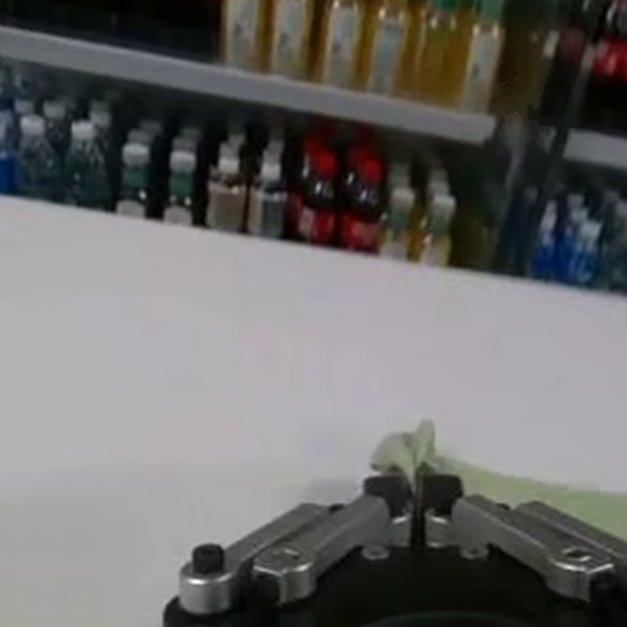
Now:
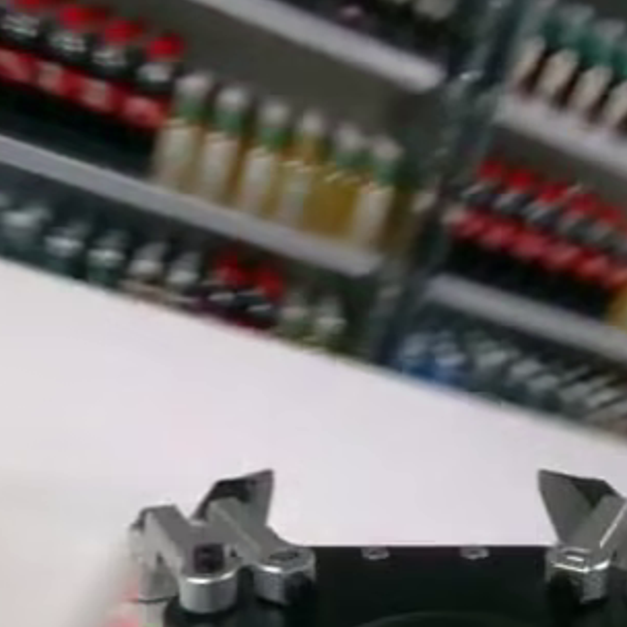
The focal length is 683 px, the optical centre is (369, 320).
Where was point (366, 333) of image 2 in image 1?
[488, 209]
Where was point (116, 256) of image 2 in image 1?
[190, 158]
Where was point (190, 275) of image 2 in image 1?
[276, 169]
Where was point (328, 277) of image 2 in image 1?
[437, 147]
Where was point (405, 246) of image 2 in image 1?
[533, 98]
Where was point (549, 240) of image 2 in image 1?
out of view
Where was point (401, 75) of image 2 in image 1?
out of view
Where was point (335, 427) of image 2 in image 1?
[533, 405]
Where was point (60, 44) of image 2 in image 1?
out of view
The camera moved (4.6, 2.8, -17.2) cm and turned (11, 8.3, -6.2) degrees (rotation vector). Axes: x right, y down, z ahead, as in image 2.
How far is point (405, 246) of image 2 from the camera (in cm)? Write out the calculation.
Same point in image 1: (533, 98)
Lens distortion: small
Corrected for the turn = (533, 98) rotated by (-11, -8.3, 6.2) degrees = (441, 252)
Parallax in x = 441 - 405 = 36 px
Pixels from centre = 441 - 369 = 72 px
Depth = (focal length * move right - pixels from centre * move ahead) / parallax = (683 * 4.6 - 72 * (-17.2)) / 36 = (3141.8 - (-1238.4)) / 36 = 4380.2 / 36 = 121.7 cm
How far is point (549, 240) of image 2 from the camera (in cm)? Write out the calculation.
Same point in image 1: out of view, so can't triangulate
Depth by eye: about 136.5 cm
